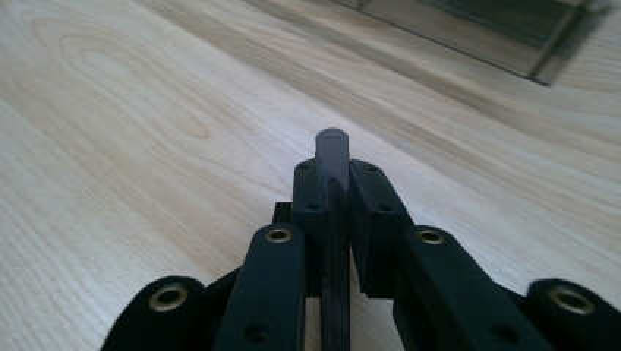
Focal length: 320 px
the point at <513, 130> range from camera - 14 cm
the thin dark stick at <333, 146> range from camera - 10 cm
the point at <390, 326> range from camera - 10 cm
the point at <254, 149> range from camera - 14 cm
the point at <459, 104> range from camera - 15 cm
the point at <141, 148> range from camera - 14 cm
